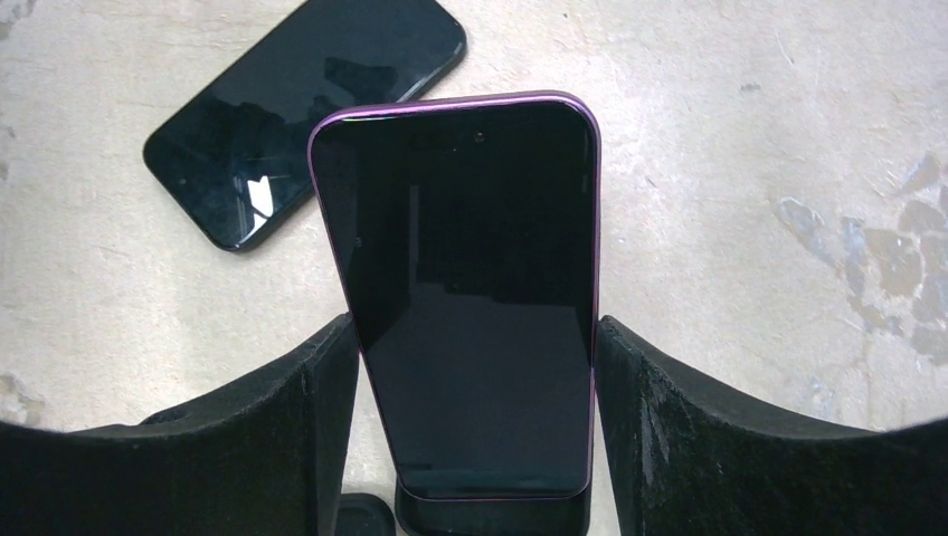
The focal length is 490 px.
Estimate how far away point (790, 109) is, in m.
0.209
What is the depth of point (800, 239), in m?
0.201
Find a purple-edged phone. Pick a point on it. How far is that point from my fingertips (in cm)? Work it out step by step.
Where the fingertips would meet: pixel (477, 325), depth ≈ 15.0 cm
Purple-edged phone: pixel (470, 290), depth ≈ 13.1 cm
Ahead = object depth - fingertip depth = 13.1 - 15.0 = -1.9 cm
Right of the fingertips ≈ -0.2 cm
Down from the fingertips ≈ -1.1 cm
Total distance = sqrt(ahead^2 + right^2 + down^2) = sqrt((-1.9)^2 + (-0.2)^2 + (-1.1)^2) = 2.2 cm
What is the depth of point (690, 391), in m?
0.087
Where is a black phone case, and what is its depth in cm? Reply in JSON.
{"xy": [493, 515], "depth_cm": 17.3}
